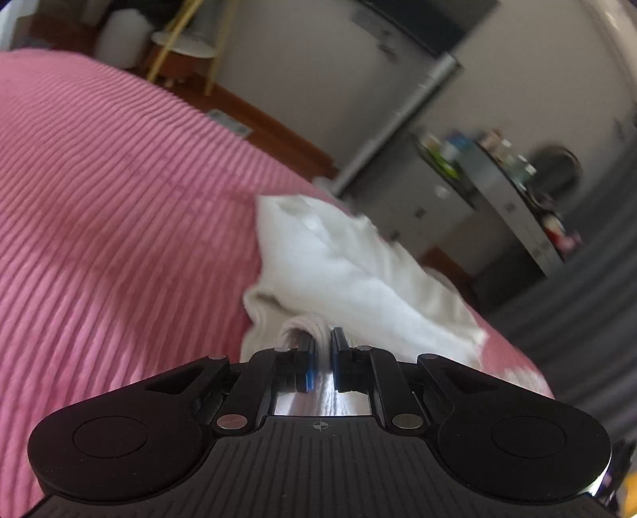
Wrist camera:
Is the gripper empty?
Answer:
No, it has some of the white cloth between its jaws.
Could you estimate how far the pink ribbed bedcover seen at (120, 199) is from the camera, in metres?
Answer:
0.25 meters
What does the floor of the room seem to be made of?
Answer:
Reddish-brown wood or wood-look boards
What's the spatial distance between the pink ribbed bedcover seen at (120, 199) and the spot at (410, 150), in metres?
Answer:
1.34 meters
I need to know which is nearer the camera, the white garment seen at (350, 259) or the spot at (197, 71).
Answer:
The white garment seen at (350, 259)
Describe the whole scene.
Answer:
A black two-jawed gripper holds part of a crumpled white cloth lying on a bed with a pink ribbed cover. The view is tilted, and behind the bed is a desk or dressing table with small items and a round mirror-like object on it. A grey curtain hangs on the right, and a dark screen is on the wall at the top.
